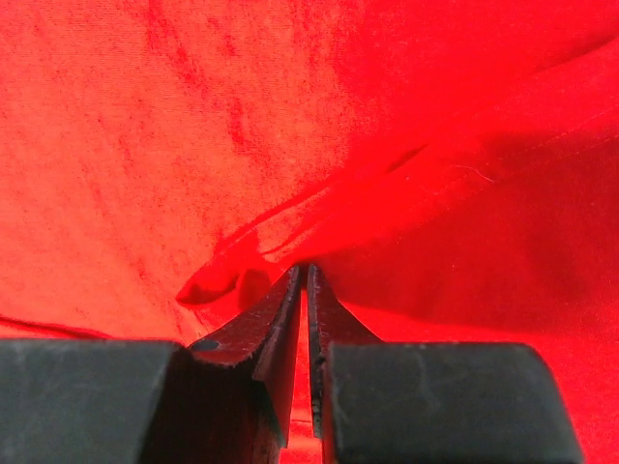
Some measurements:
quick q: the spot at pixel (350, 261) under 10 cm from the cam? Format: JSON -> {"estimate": false}
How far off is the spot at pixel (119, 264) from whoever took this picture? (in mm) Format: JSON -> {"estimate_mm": 180}
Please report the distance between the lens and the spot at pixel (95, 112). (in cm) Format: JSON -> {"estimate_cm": 15}
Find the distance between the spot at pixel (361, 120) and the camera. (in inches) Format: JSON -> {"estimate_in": 5}
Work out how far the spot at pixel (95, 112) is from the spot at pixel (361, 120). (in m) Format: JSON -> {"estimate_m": 0.10}
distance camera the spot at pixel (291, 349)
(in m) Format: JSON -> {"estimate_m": 0.12}
